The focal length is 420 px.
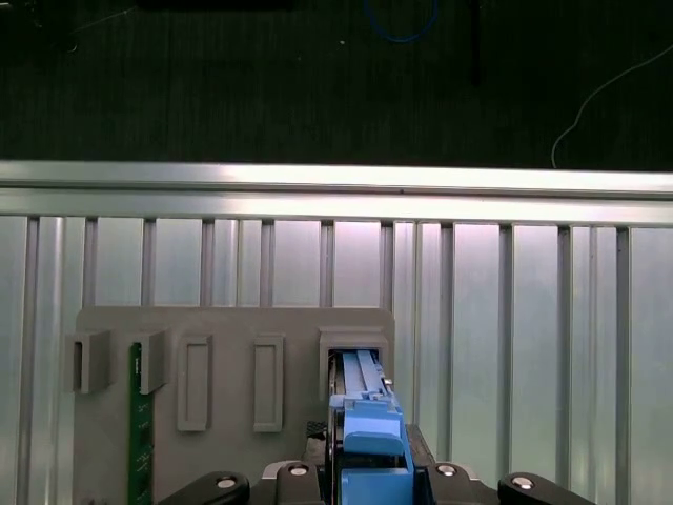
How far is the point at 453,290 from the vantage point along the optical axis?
27.5 cm

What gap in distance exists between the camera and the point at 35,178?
10.81 inches

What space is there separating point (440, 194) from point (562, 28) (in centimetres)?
114.2

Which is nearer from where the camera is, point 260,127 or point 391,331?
point 391,331

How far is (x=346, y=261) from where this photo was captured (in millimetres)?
277

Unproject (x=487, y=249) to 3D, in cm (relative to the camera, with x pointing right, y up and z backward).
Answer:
(10.1, 0.5, -27.8)

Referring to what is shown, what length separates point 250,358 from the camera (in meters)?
0.264

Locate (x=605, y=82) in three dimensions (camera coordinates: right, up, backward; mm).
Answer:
(718, 469, -1100)

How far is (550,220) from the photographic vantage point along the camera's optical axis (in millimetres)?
278

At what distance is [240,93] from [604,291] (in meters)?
1.018

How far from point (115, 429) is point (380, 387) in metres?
0.199

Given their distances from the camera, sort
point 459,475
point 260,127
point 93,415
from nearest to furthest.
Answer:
point 459,475 < point 93,415 < point 260,127

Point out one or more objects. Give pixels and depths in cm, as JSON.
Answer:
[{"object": "blue carrier", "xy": [370, 436], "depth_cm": 11.6}, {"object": "fixture", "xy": [232, 327], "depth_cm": 26.6}, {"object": "green memory stick", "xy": [138, 422], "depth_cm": 24.8}]

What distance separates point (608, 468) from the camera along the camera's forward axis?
0.274 metres

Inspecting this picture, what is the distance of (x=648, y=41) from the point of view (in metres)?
1.111

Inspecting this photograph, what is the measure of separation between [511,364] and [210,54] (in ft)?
3.620

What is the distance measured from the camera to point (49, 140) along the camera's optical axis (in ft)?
3.535

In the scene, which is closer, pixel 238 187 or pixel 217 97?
pixel 238 187
